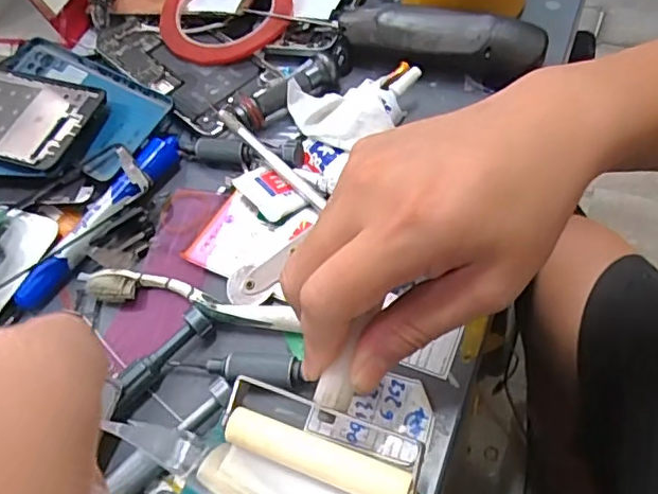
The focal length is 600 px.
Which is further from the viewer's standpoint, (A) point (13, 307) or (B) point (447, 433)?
(A) point (13, 307)

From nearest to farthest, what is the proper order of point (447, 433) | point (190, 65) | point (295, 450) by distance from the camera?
point (295, 450) → point (447, 433) → point (190, 65)

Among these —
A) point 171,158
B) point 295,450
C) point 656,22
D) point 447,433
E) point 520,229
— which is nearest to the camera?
point 520,229

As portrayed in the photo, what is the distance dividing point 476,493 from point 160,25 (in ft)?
2.657

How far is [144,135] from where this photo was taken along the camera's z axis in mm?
413

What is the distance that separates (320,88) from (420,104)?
7.6 centimetres

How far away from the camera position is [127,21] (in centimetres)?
49.8

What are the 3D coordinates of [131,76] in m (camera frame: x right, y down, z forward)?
(-0.151, -0.131, 0.457)

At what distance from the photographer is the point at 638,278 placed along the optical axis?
1.824 ft

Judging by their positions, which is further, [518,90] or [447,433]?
[447,433]

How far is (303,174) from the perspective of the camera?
0.371m

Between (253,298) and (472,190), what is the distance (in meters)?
0.158

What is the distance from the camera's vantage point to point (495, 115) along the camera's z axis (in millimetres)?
243

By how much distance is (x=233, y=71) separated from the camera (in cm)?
44.7

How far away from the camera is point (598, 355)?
21.34 inches

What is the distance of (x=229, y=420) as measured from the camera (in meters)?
0.267

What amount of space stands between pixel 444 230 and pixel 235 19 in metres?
0.330

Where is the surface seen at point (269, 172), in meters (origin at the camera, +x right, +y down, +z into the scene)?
(-0.037, -0.048, 0.377)

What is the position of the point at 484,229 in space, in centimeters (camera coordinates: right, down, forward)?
(5.7, -0.7, 21.8)

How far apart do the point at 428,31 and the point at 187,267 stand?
224 mm

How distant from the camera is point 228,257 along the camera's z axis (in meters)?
0.355

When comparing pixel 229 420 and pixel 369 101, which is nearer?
pixel 229 420
